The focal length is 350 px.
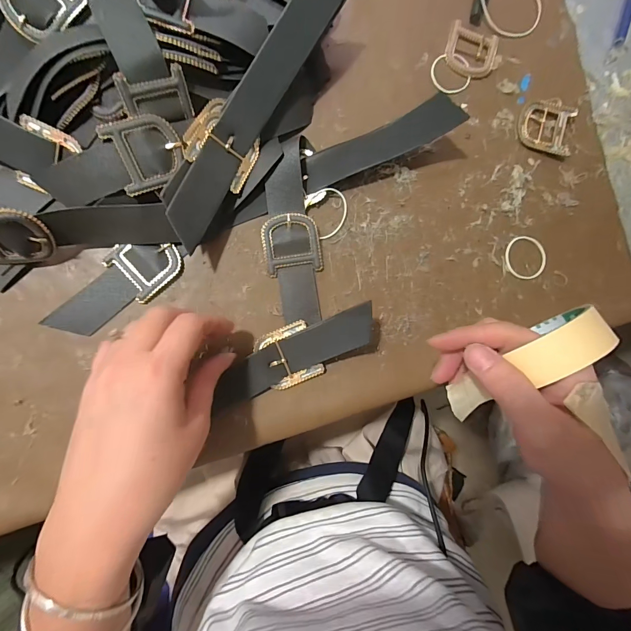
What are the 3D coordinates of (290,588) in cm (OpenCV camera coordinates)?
(-2.1, 22.6, 29.0)

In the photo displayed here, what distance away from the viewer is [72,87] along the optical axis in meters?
0.24

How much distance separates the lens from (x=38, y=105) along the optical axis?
0.24 metres

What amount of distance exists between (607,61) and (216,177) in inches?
16.07

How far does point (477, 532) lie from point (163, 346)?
1.980ft

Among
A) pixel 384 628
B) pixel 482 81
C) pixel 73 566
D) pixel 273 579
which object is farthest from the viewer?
pixel 482 81

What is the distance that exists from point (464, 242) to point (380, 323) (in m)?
0.11

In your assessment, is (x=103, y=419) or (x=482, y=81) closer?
(x=103, y=419)

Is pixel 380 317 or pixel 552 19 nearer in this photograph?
pixel 380 317

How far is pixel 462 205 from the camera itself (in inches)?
12.71

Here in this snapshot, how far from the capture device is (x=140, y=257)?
280 mm

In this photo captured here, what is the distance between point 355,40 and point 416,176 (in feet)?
0.45

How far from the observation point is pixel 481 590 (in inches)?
13.59

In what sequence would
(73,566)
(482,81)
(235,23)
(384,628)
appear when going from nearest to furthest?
(73,566), (384,628), (235,23), (482,81)

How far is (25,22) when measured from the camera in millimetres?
244

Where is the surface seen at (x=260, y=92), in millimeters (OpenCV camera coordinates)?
(-43, -175, 274)

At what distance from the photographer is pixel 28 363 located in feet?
0.88

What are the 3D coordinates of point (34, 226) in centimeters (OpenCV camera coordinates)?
(-19.5, -6.2, 24.2)

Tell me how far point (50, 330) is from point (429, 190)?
33.7 centimetres

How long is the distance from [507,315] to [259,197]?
0.807ft

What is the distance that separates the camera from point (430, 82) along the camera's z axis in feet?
1.06

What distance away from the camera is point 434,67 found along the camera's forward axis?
0.33 m

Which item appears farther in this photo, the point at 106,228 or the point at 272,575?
the point at 272,575
